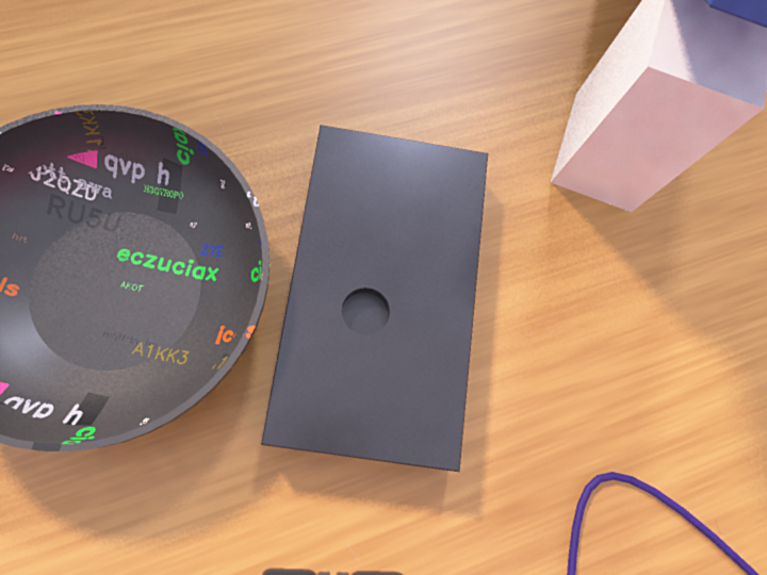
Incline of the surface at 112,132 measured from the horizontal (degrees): 65
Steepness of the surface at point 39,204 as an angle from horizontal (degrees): 33
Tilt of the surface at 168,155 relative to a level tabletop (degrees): 52
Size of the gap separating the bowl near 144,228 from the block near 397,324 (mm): 10
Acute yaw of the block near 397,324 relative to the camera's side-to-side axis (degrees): 82
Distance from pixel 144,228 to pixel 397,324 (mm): 114
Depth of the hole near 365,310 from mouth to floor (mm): 7
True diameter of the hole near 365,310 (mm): 19
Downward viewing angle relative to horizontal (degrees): 73
